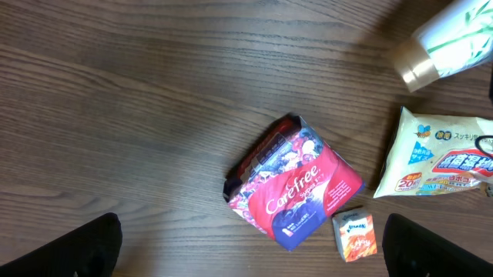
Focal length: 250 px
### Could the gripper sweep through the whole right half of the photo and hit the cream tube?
yes

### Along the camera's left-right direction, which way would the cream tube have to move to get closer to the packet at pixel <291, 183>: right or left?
left

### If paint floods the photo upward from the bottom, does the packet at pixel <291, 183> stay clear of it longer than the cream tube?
no

